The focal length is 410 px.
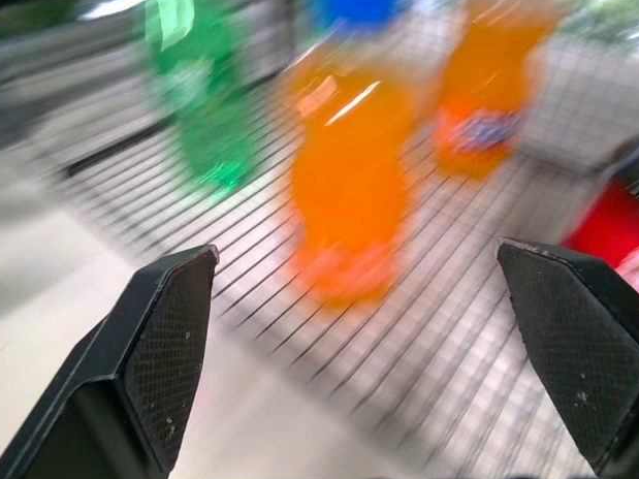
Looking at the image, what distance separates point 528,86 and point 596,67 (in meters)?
0.083

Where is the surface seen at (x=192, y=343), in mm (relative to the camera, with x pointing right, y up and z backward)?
(-26, -21, -83)

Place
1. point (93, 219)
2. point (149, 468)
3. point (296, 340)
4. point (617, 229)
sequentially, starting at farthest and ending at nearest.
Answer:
1. point (93, 219)
2. point (296, 340)
3. point (617, 229)
4. point (149, 468)

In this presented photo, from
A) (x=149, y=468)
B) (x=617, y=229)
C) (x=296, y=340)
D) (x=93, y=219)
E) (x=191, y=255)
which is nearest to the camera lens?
(x=149, y=468)

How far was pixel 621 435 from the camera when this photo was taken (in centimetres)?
6.3

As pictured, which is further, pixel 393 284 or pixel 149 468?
pixel 393 284

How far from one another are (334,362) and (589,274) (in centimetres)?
14.8

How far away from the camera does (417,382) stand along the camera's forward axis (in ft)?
0.647

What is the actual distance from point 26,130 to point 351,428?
13.74 inches

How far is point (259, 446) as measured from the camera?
178 mm

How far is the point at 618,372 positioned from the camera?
0.207ft

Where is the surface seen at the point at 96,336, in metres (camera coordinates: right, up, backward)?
(-0.035, -0.015, -0.064)

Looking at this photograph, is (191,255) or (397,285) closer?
(191,255)

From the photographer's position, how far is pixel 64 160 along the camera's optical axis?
0.327 meters

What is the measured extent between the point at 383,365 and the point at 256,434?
6.9 cm

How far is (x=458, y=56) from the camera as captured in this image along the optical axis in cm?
26.0

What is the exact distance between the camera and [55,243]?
26.6 centimetres

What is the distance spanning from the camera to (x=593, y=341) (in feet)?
0.225

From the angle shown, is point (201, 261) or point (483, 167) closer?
point (201, 261)

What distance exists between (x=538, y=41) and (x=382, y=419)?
0.221m

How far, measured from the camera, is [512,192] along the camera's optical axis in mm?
300

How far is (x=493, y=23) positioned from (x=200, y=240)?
0.730 feet

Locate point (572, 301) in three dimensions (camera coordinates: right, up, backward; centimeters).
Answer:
(4.6, -1.1, -7.4)
